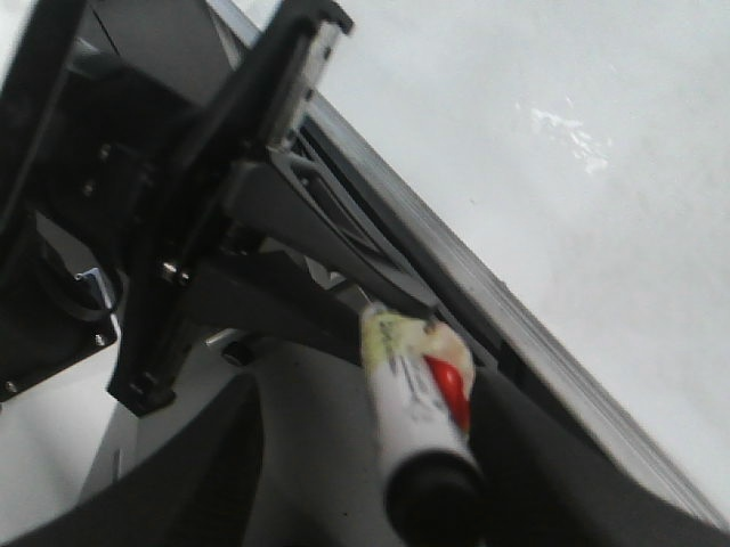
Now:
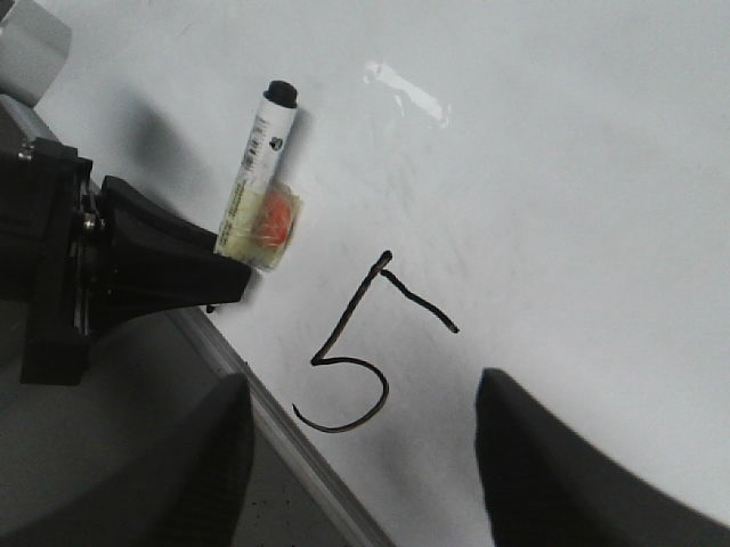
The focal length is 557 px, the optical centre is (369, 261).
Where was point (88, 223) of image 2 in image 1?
moved
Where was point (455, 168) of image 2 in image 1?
out of view
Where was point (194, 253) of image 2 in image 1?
moved
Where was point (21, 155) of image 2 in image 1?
moved
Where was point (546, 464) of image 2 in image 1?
on the gripper
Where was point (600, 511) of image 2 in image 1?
on the gripper
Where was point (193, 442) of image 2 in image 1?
on the gripper
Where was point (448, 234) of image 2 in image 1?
out of view
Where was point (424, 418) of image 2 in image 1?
out of view
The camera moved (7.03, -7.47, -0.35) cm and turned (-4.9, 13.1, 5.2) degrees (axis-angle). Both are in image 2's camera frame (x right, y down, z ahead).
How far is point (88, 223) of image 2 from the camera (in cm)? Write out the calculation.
In image 1: it moved, so can't triangulate
Estimated depth ≈ 23.5 cm
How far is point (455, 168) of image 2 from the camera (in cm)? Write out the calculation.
In image 1: out of view, so can't triangulate
Estimated depth ≈ 23.4 cm
